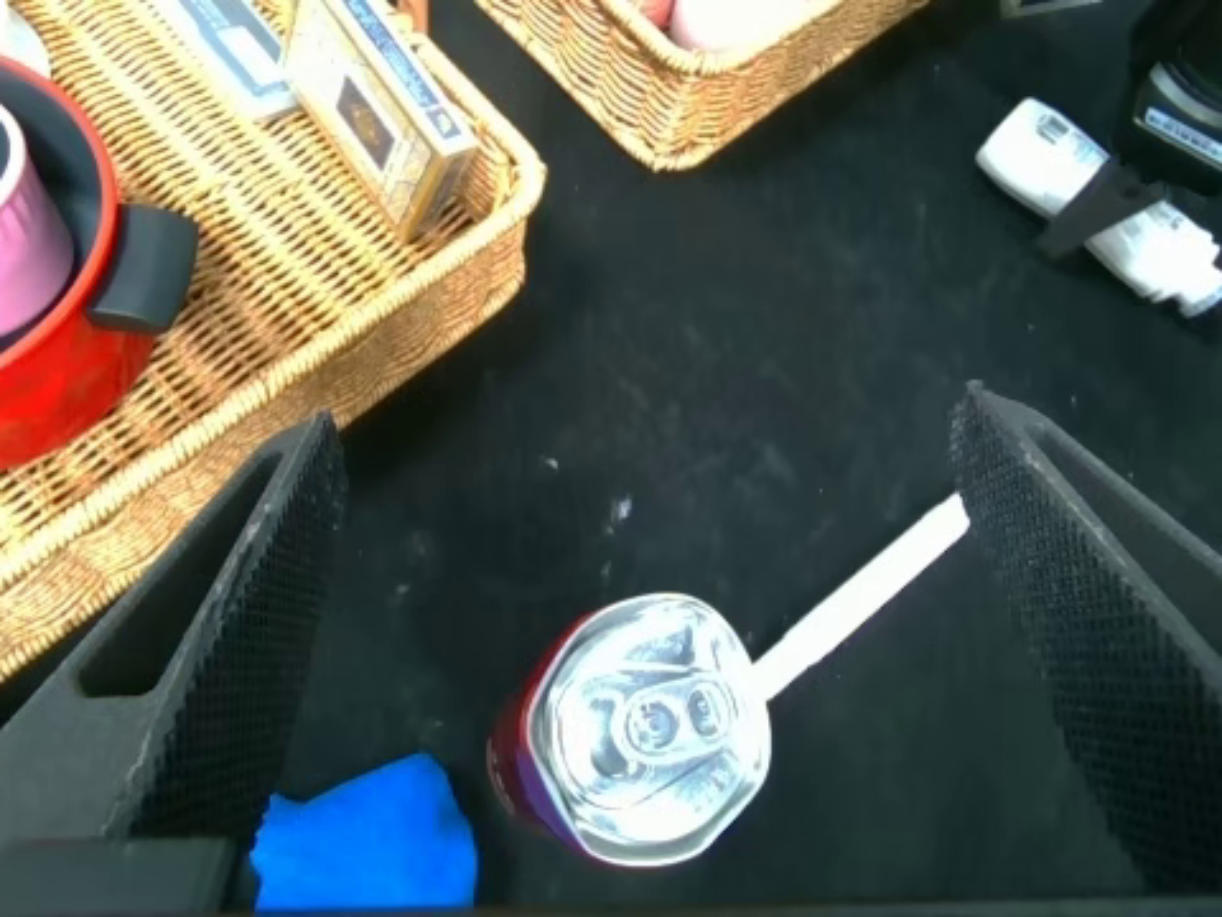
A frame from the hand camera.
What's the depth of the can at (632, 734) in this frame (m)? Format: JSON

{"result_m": 0.169}

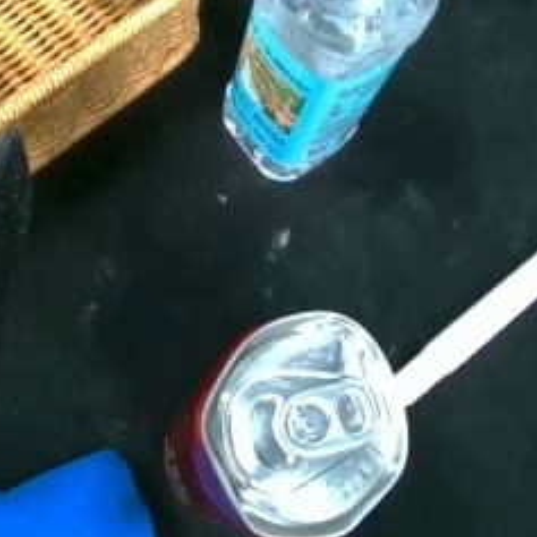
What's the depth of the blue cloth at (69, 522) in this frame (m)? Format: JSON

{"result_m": 0.255}

